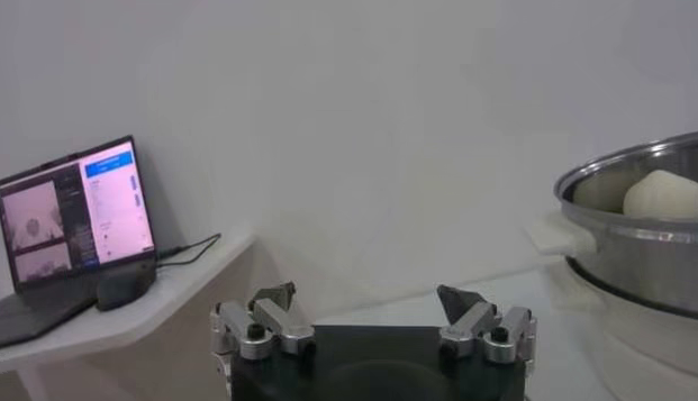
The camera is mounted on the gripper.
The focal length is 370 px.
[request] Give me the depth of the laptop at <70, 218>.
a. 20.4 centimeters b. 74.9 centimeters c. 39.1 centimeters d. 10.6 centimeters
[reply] b
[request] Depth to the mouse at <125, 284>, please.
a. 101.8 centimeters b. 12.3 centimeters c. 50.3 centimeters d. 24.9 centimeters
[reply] c
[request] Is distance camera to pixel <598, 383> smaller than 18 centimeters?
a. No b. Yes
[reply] a
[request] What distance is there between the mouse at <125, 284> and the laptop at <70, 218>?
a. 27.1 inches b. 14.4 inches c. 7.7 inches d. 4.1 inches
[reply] b
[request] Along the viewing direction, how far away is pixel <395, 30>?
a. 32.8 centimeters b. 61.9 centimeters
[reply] b
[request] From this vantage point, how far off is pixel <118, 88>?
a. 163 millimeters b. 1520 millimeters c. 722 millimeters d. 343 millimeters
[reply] c
